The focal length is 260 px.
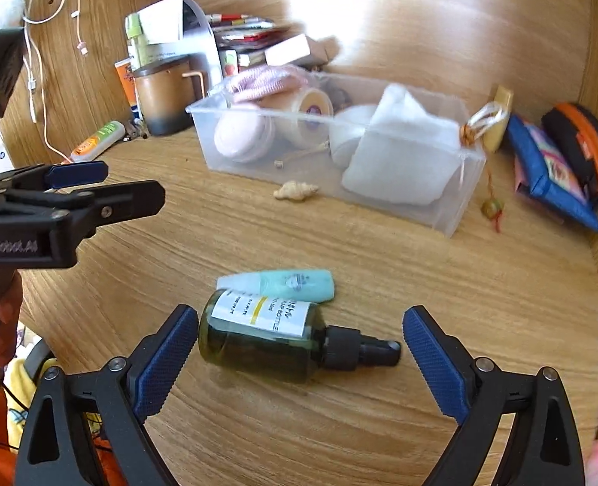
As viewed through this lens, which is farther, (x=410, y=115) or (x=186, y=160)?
(x=186, y=160)

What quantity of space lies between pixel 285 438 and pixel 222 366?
0.164 ft

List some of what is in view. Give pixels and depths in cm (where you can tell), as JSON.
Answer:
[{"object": "dark green spray bottle", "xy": [274, 338], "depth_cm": 10.7}, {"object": "blue pouch", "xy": [553, 171]}, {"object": "small teal tube", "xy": [286, 285], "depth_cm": 15.6}, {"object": "orange-black case", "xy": [583, 141]}]

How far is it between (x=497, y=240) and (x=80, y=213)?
289 millimetres

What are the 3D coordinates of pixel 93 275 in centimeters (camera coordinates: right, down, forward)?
(-17.6, 2.9, 17.7)

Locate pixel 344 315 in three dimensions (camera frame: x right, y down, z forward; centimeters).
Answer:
(2.8, 4.5, 15.7)

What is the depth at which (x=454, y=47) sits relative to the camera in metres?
0.259

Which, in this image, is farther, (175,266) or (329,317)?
(175,266)

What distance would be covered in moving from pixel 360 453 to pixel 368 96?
34.3 centimetres

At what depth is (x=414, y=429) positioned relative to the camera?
0.348 feet

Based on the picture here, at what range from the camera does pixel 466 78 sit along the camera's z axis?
0.284 metres

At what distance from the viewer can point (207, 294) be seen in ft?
0.553

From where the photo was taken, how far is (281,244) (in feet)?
0.646

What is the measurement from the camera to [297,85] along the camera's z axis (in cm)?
23.6

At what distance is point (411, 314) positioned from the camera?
10.3 centimetres

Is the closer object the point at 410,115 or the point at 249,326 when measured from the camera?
the point at 249,326

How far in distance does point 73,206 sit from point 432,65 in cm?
44.4

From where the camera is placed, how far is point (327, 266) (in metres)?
0.183
